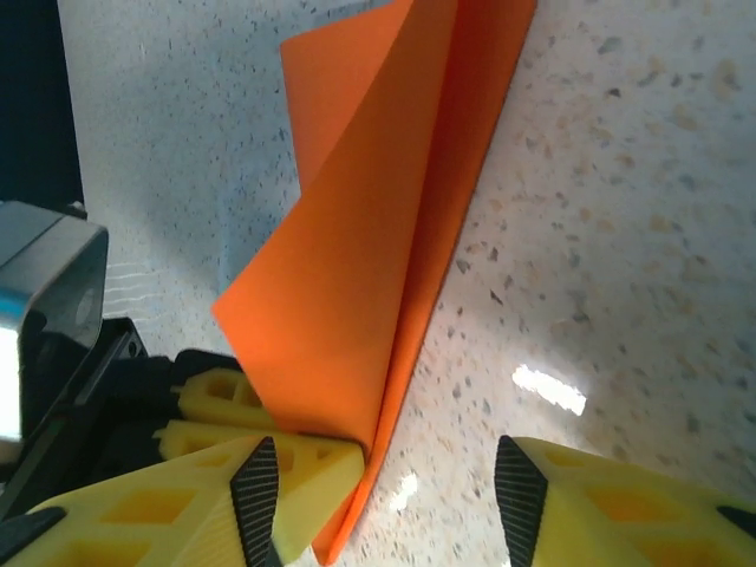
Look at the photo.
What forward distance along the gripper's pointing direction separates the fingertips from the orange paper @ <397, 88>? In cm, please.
3.2
